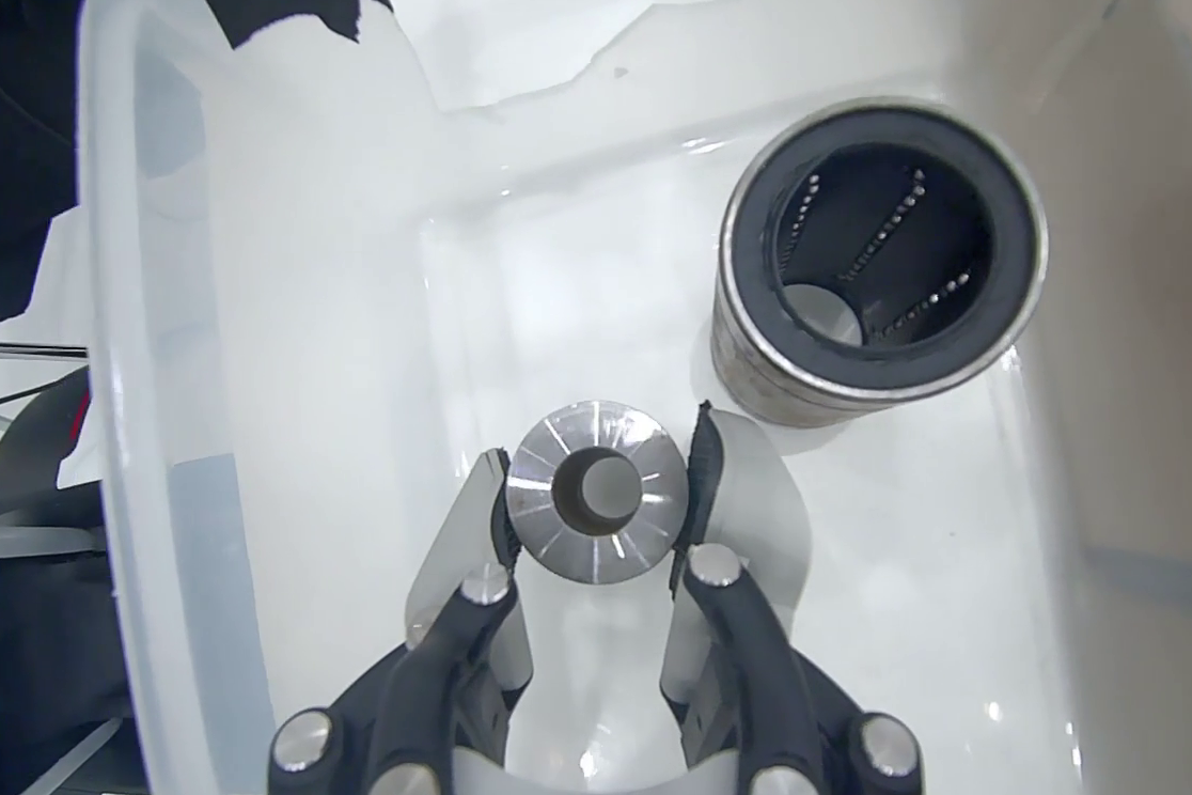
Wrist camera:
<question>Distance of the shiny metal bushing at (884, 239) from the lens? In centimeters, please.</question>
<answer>Approx. 10.4 centimeters</answer>
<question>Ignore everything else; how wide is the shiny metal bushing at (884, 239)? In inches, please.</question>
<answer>Approx. 2.0 inches</answer>
